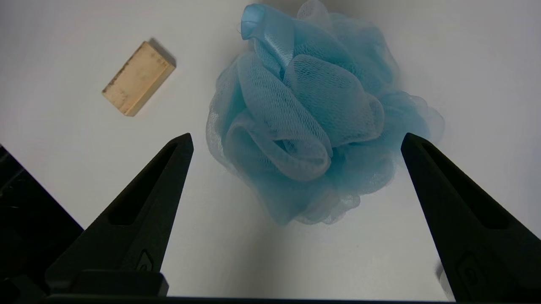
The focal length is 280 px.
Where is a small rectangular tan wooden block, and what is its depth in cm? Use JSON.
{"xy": [137, 78], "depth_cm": 23.6}
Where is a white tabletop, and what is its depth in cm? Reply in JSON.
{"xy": [64, 51], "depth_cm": 25.1}
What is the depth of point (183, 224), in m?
0.263
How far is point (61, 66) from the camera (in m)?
0.252
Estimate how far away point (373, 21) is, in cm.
24.1
